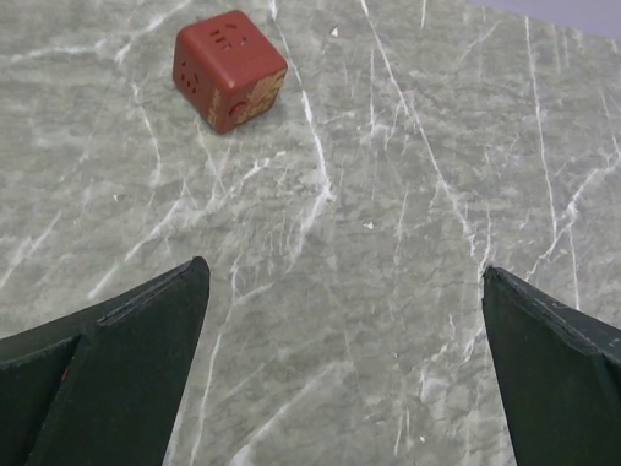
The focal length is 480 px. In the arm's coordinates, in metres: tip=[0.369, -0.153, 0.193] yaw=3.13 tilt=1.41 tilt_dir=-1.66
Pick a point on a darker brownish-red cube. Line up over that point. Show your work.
Darker brownish-red cube: at (230, 70)
Where the gripper would land: (235, 376)
Error right in the picture: about -0.040 m
Error up in the picture: about 0.181 m
Picture right, in the arm's axes = (cos(yaw), sin(yaw)) = (cos(3.13), sin(3.13)) = (-1.000, 0.012)
Picture up, in the arm's axes = (-sin(yaw), cos(yaw)) = (-0.012, -1.000)
Move = error right * picture right + error up * picture up = -0.040 * (-1.000, 0.012) + 0.181 * (-0.012, -1.000) = (0.038, -0.181) m
New position = tip + move = (0.369, -0.153) + (0.038, -0.181) = (0.407, -0.334) m
Length of the move = sqrt(0.038^2 + (-0.181)^2) = 0.185 m
Lined up before moving (within 0.02 m)? 0.185 >= 0.02, so no
